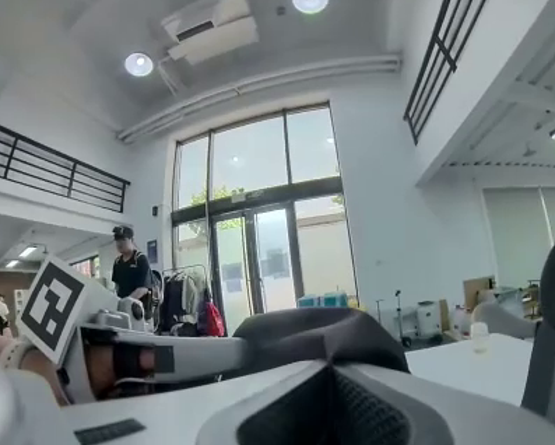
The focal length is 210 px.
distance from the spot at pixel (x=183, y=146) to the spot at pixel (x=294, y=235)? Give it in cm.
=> Around 334.6cm, point to point.
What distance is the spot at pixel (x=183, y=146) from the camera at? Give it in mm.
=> I'd say 4784mm.
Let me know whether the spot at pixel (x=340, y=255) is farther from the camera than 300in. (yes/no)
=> no
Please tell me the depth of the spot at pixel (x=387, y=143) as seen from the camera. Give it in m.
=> The camera is 3.106m from the spot at pixel (x=387, y=143).
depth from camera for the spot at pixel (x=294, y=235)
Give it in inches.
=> Around 137.2in.
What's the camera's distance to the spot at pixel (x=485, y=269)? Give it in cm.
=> It's about 214.4cm away.
